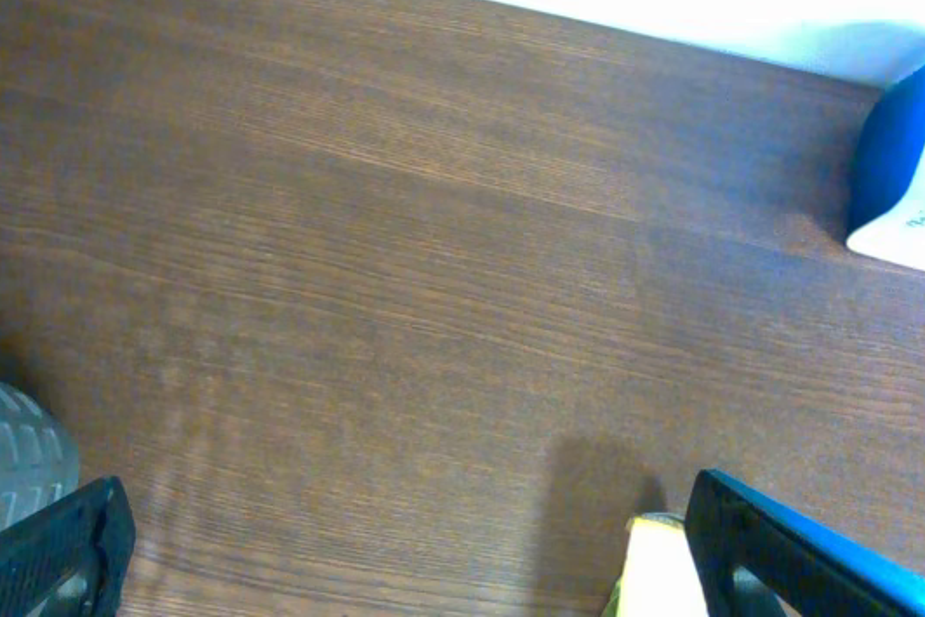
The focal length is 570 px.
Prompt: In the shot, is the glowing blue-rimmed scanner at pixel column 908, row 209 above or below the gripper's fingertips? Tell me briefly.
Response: The glowing blue-rimmed scanner at pixel column 908, row 209 appears above the gripper's fingertips in the shot.

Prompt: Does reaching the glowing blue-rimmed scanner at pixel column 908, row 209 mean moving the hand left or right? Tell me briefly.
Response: I'd say right.

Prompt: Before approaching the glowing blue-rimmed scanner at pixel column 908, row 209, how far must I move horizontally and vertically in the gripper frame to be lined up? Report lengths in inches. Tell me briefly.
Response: You'd move 12.1 inches to the right and 1.1 inches down.

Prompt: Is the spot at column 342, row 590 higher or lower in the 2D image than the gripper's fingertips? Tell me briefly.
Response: In the 2D image, the spot at column 342, row 590 appears lower than the gripper's fingertips.

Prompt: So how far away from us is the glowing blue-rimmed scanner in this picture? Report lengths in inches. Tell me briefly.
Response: Roughly 13.7 inches.

